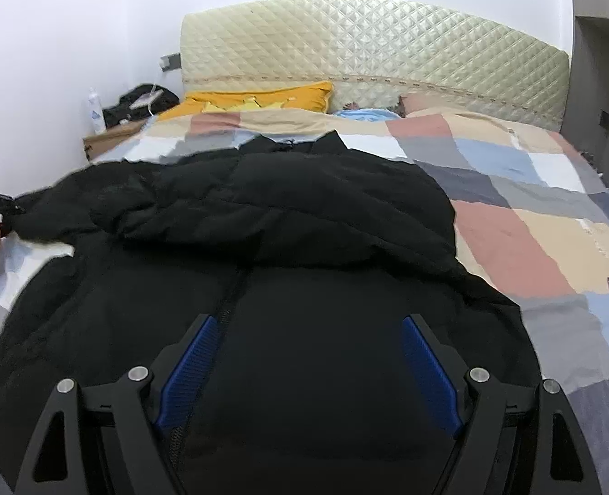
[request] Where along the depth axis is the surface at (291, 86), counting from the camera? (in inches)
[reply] ~39.3 inches
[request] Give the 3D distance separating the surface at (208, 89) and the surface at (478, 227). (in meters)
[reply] ~1.183 meters
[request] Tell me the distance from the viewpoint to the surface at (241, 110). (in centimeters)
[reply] ~77.8 centimeters
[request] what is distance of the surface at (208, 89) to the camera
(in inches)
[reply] ~41.7 inches
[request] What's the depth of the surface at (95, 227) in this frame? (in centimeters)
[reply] ~34.4 centimeters
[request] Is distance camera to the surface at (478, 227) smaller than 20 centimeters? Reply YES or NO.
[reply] NO
